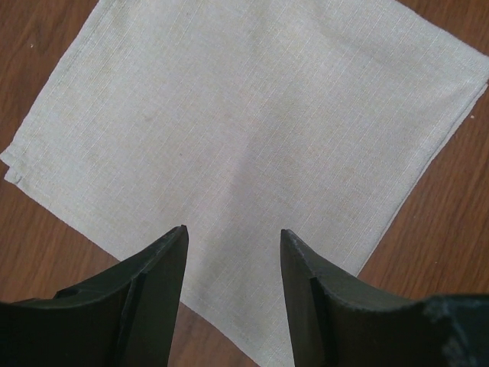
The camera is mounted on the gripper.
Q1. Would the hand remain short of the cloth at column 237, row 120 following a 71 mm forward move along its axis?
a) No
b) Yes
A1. b)

